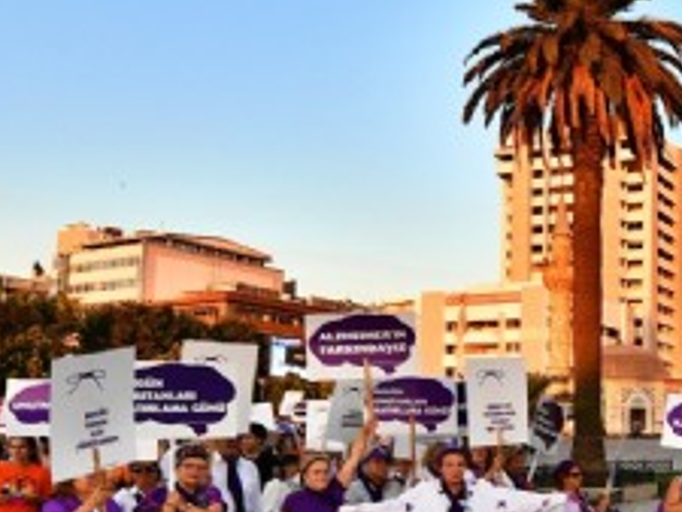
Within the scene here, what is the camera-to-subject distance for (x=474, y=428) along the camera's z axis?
12.8 m

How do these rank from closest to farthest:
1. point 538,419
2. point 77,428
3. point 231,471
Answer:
point 77,428 < point 231,471 < point 538,419

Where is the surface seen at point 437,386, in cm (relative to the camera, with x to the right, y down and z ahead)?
(130, 172, 1400)

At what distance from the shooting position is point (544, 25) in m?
31.2

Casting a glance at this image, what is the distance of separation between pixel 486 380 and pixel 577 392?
17.1 meters

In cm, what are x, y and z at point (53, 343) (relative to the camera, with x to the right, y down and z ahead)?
(-1358, 419, 5218)

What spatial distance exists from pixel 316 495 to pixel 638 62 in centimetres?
2372

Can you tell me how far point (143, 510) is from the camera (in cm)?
905

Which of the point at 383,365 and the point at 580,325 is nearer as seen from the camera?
the point at 383,365

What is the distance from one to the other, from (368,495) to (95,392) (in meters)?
3.70

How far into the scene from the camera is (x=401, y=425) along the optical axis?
1381cm

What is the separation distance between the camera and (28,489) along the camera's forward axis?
1171 cm

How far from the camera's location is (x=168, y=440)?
1186cm

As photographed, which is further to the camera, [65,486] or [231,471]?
[231,471]

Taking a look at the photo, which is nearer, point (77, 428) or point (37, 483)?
point (77, 428)

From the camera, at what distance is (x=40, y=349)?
51497 millimetres

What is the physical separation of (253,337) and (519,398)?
6839 centimetres

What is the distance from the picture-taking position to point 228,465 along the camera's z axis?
1159cm

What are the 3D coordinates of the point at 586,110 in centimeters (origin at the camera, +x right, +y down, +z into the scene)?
(707, -416, 3007)

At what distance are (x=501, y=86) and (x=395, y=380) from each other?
2009cm

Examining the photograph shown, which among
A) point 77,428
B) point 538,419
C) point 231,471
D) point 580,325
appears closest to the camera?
point 77,428

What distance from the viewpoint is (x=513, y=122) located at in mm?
31547

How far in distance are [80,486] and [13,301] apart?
5024 cm
